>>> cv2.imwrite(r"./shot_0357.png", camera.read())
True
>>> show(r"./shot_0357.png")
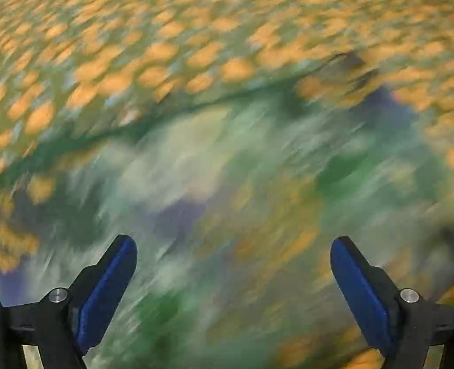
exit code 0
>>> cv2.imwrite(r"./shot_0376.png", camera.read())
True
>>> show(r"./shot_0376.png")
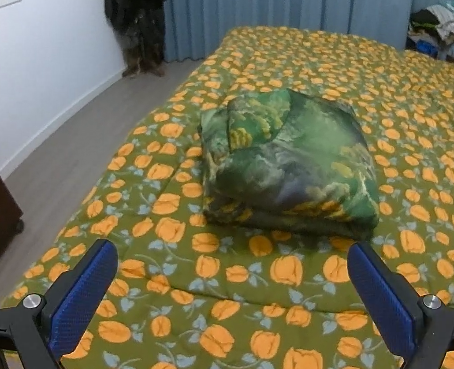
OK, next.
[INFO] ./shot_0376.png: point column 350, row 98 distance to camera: 69.2 centimeters
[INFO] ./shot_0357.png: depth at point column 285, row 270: 21.8 centimeters
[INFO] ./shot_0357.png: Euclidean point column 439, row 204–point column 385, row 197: 10.5 centimeters
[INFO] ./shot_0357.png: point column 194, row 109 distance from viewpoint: 30.5 centimeters
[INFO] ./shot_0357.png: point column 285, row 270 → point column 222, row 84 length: 24.7 centimeters
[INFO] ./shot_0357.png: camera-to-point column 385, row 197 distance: 26.6 centimeters
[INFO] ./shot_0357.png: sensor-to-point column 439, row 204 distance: 28.0 centimeters
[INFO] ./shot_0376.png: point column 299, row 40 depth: 119.3 centimeters
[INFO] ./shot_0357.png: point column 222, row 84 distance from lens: 34.5 centimeters
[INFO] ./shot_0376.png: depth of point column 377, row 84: 79.5 centimeters
